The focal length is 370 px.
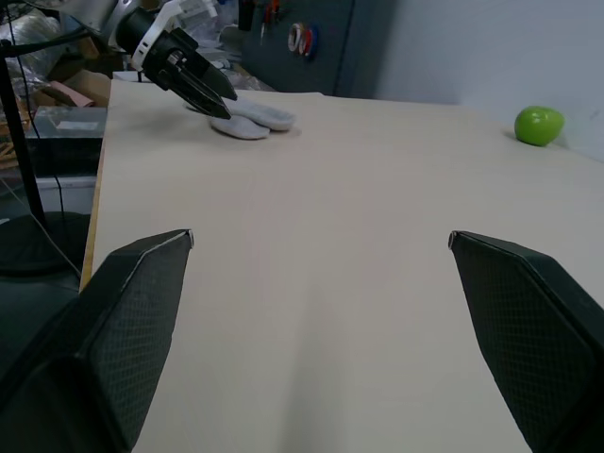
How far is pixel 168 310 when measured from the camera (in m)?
0.084

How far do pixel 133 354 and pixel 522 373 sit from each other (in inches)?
2.85

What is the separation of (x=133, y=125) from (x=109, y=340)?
17.88 inches

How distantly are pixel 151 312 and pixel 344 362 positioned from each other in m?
0.133

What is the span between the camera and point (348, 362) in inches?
7.29

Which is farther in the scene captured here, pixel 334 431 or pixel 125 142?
pixel 125 142

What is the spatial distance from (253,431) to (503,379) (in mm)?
111

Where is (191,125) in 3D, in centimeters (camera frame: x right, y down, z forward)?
(-14.5, -12.8, 48.3)

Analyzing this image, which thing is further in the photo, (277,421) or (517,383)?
(277,421)

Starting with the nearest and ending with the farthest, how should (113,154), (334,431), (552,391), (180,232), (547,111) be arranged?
1. (552,391)
2. (180,232)
3. (334,431)
4. (113,154)
5. (547,111)

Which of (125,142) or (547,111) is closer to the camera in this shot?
(125,142)

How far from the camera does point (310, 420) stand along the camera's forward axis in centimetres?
15.8

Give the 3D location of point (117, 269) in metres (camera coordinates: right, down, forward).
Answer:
(-0.034, 0.009, 0.068)

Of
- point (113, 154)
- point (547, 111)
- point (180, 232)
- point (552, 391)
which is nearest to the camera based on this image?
point (552, 391)

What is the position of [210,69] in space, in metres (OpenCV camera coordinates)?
(-0.104, -0.175, 0.421)

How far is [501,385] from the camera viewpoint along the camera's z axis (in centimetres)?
7.7

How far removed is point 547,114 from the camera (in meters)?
0.626

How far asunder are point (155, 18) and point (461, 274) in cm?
41.6

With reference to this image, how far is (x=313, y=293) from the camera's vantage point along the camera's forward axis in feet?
0.742

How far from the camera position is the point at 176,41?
1.269ft

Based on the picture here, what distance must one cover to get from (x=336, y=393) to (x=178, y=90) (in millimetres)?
352

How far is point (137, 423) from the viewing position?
0.066 m

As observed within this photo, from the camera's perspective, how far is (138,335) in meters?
0.068
